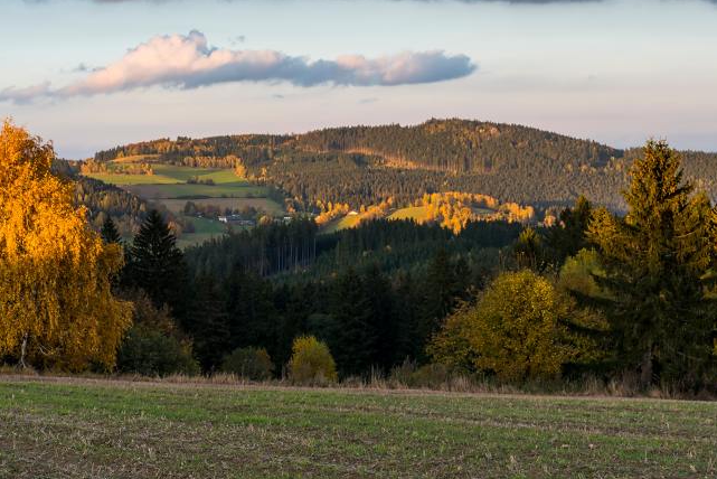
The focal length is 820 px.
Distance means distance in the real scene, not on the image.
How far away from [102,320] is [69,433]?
2335cm

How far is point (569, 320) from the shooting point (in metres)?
52.4

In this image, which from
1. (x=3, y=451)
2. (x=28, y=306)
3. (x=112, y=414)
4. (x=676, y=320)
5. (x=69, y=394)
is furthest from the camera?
(x=676, y=320)

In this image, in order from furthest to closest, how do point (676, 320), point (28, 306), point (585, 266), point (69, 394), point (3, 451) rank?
point (585, 266)
point (676, 320)
point (28, 306)
point (69, 394)
point (3, 451)

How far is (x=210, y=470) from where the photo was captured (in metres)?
12.7

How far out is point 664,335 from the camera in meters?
42.6

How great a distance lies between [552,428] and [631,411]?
17.0 feet

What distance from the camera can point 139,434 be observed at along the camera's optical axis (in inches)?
612

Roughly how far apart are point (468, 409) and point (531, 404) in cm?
274

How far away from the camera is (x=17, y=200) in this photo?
1434 inches

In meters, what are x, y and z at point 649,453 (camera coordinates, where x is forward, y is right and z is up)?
(15.14, 5.36, -3.96)

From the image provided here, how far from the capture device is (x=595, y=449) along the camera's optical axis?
15436 mm

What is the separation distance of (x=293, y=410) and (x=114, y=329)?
20896 millimetres

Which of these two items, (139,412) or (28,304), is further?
(28,304)

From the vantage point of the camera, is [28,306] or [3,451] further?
[28,306]

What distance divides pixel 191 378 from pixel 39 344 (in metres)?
11.0

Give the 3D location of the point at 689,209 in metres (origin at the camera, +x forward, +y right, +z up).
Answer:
(44.12, 17.45, 1.52)

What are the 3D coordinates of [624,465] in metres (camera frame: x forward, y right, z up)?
(13.88, 4.51, -3.83)

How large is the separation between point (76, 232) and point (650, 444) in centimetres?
2761

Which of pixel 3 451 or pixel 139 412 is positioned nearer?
pixel 3 451

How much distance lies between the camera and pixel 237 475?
12385mm

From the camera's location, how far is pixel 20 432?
1519 centimetres

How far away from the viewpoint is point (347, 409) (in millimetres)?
20772
